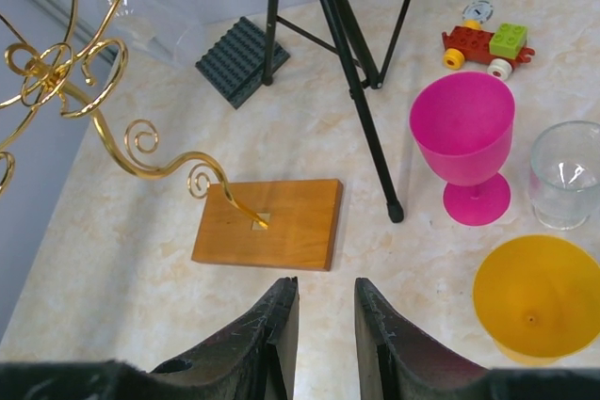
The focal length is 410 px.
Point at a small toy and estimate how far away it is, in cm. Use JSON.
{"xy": [496, 49], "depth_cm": 48.4}
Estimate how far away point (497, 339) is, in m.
0.268
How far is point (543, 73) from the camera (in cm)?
49.5
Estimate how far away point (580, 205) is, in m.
0.352
